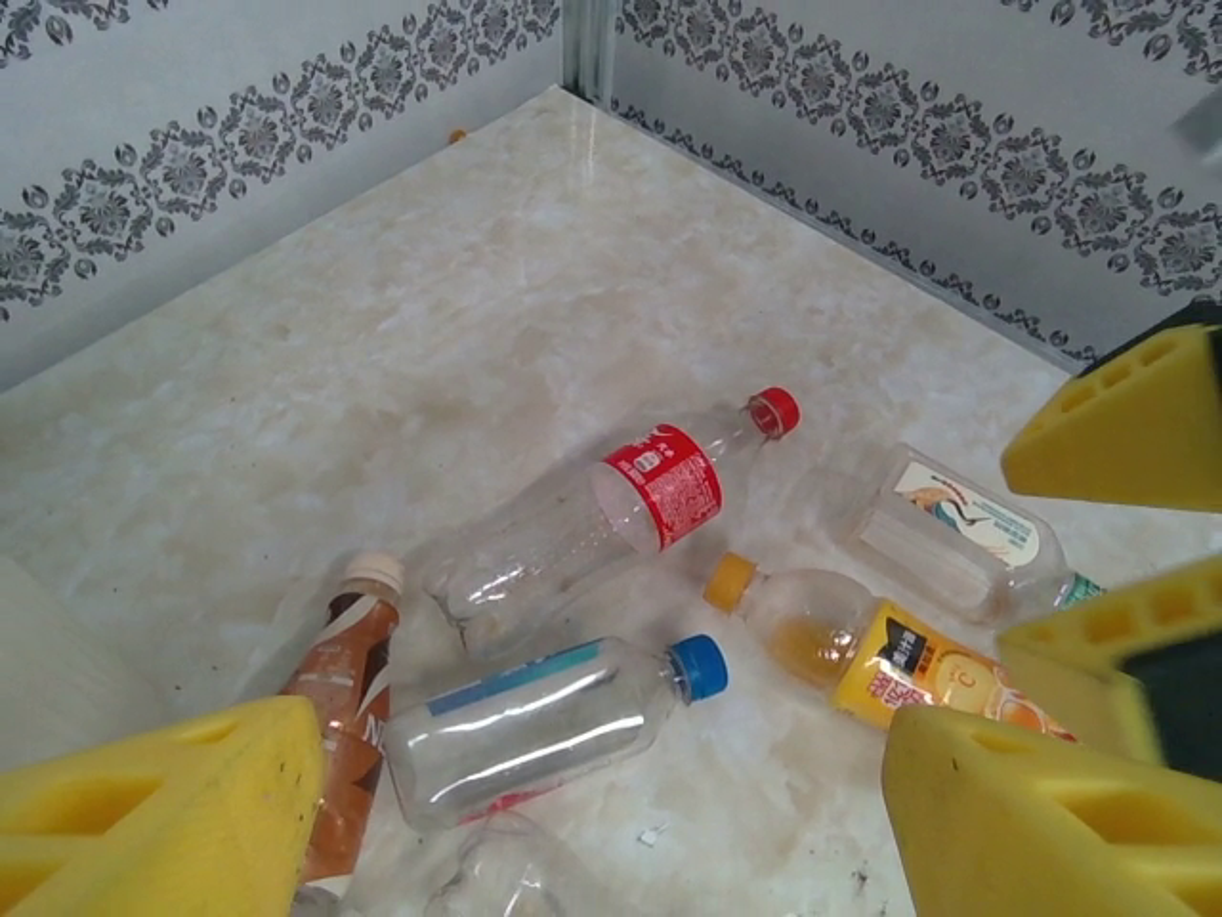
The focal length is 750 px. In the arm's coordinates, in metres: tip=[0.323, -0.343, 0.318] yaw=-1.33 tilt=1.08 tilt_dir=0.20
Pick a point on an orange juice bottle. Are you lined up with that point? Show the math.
Orange juice bottle: pixel (869, 650)
Where the gripper would land if lowered straight down: below the image
Gap right in the image ≈ 0.143 m
Gap up in the image ≈ 0.110 m
Image right, in the arm's axes = (cos(yaw), sin(yaw)) = (cos(-1.33), sin(-1.33)) = (0.238, -0.971)
Image up, in the arm's axes = (-sin(yaw), cos(yaw)) = (0.971, 0.238)
Move = gap right × image right + gap up × image up = 0.143 × (0.238, -0.971) + 0.110 × (0.971, 0.238) = (0.141, -0.113) m
New position = tip + move = (0.323, -0.343) + (0.141, -0.113) = (0.464, -0.456) m
Length of the move = √(0.141² + (-0.113)²) = 0.181 m
Lined up (within 0.02 m)? 0.181 ≥ 0.02, so no
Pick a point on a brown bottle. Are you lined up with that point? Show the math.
Brown bottle: pixel (344, 688)
Where the gripper would land if lowered straight down: below the image
Gap right in the image ≈ -0.101 m
Gap up in the image ≈ 0.091 m
Image right, in the arm's axes = (cos(yaw), sin(yaw)) = (cos(-1.33), sin(-1.33)) = (0.238, -0.971)
Image up, in the arm's axes = (-sin(yaw), cos(yaw)) = (0.971, 0.238)
Move = gap right × image right + gap up × image up = -0.101 × (0.238, -0.971) + 0.091 × (0.971, 0.238) = (0.064, 0.120) m
New position = tip + move = (0.323, -0.343) + (0.064, 0.120) = (0.387, -0.223) m
Length of the move = √(0.064² + 0.120²) = 0.136 m
Lined up (within 0.02 m)? 0.136 ≥ 0.02, so no
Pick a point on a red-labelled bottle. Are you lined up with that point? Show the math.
Red-labelled bottle: pixel (631, 501)
Where the gripper would land if lowered straight down: below the image
Gap right in the image ≈ 0.031 m
Gap up in the image ≈ 0.191 m
Image right, in the arm's axes = (cos(yaw), sin(yaw)) = (cos(-1.33), sin(-1.33)) = (0.238, -0.971)
Image up, in the arm's axes = (-sin(yaw), cos(yaw)) = (0.971, 0.238)
Move = gap right × image right + gap up × image up = 0.031 × (0.238, -0.971) + 0.191 × (0.971, 0.238) = (0.193, 0.015) m
New position = tip + move = (0.323, -0.343) + (0.193, 0.015) = (0.516, -0.328) m
Length of the move = √(0.193² + 0.015²) = 0.194 m
Lined up (within 0.02 m)? 0.194 ≥ 0.02, so no
